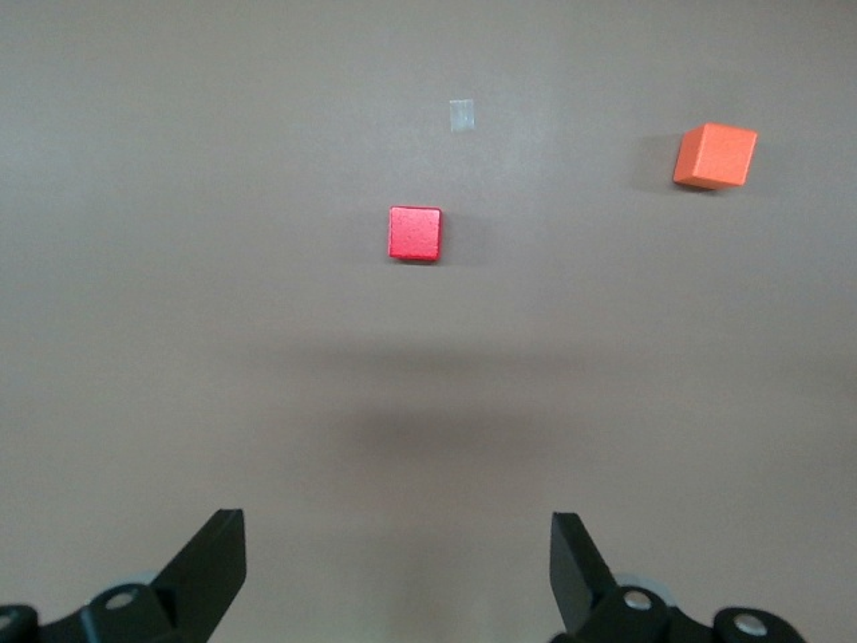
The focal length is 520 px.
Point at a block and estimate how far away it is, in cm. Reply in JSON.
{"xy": [715, 154], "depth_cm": 47.0}
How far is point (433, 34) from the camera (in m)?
0.507
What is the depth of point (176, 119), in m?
0.533
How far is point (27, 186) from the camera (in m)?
0.552
